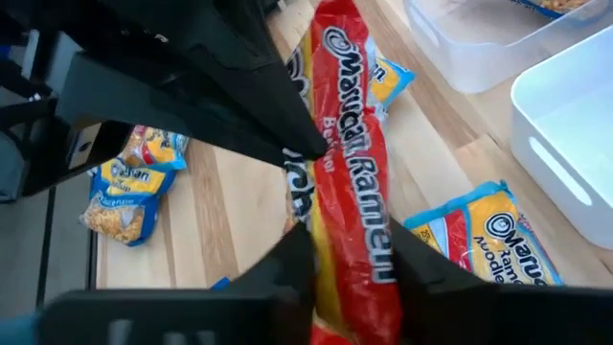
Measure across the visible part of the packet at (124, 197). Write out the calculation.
Real span ~ 9.7 cm
Edges: (109, 236), (137, 168)
Apparent span = sqrt((137 - 109)**2 + (236 - 168)**2) = 74 px
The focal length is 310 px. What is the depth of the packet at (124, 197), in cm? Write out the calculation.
Depth = focal length * real span / apparent span = 310 * 9.7 / 74 = 40.6 cm
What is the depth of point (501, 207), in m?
0.24
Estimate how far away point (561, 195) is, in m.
0.24
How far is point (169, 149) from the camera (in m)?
0.43
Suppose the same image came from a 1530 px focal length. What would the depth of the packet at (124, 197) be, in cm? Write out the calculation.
Depth = focal length * real span / apparent span = 1530 * 9.7 / 74 = 200.6 cm
